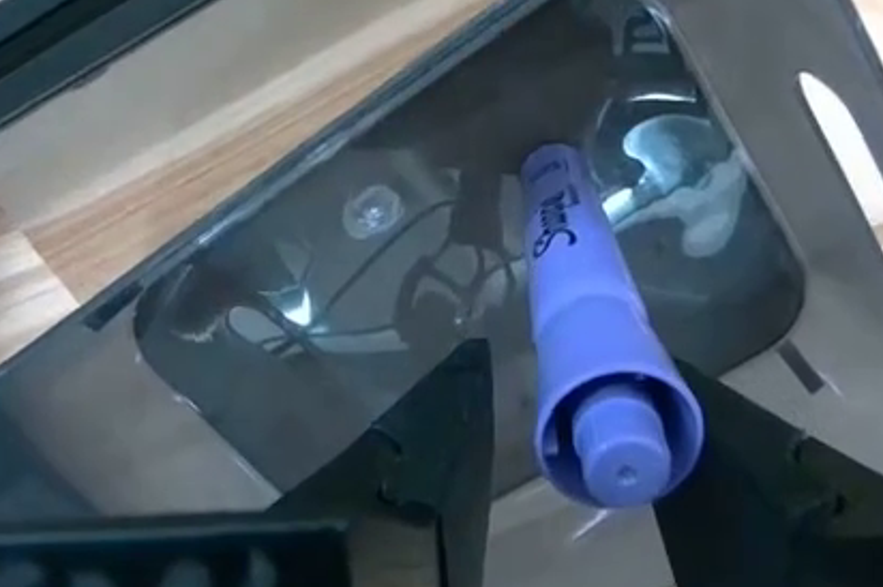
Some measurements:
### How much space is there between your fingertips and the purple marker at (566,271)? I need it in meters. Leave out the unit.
0.017

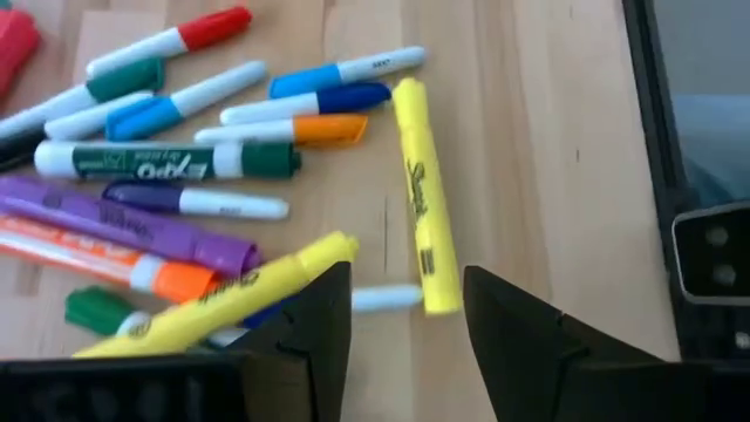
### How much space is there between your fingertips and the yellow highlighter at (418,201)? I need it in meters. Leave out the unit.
0.079

